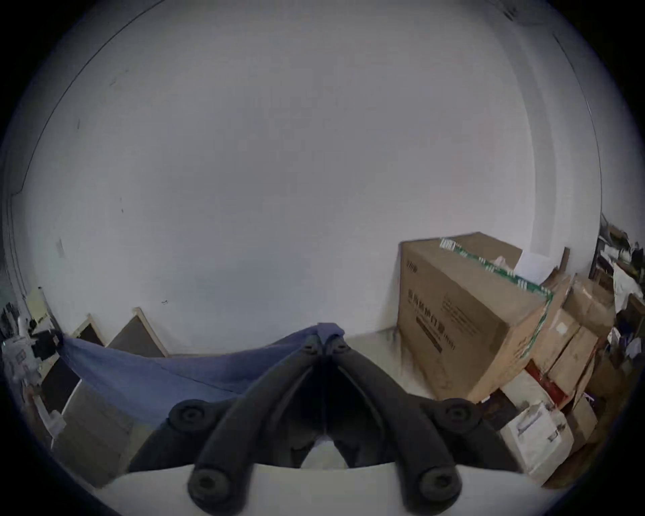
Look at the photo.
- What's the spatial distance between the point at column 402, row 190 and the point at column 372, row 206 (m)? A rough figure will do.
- Around 0.15 metres.
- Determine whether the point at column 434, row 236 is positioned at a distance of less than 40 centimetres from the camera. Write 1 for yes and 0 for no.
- 0
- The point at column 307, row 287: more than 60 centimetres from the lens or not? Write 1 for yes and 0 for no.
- 1
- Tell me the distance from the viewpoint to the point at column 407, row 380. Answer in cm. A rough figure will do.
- Around 67 centimetres.
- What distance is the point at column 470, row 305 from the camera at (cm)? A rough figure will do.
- Around 42 centimetres.
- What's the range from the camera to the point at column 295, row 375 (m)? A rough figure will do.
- Around 0.07 metres.
